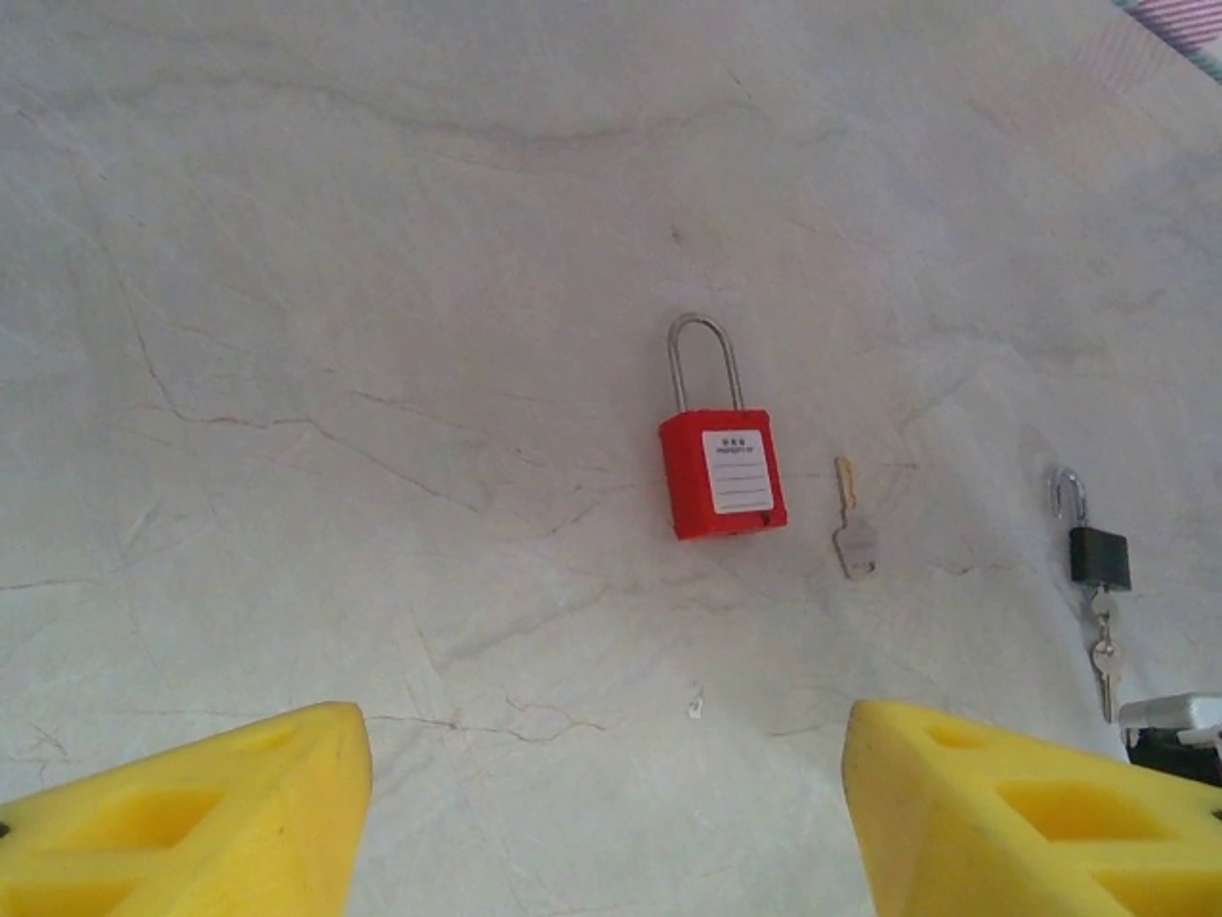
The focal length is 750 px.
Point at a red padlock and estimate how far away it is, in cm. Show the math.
Pixel: (720, 474)
Opposite edges: (661, 432), (767, 416)
Span in the image = √((767 - 661)² + (432 - 416)²) = 107 px
Real span ≈ 4.1 cm
Distance = focal length · real span / span in the image = 750 · 4.1 / 107 = 28.7 cm
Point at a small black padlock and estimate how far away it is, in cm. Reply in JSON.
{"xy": [1098, 558], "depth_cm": 37.8}
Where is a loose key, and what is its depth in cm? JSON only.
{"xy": [852, 526], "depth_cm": 31.9}
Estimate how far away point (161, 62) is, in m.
0.23
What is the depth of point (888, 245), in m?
0.38
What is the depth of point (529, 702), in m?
0.24
